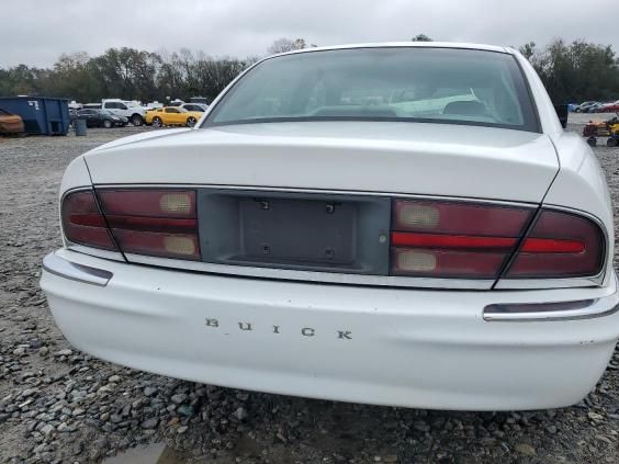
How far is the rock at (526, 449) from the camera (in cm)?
194.4
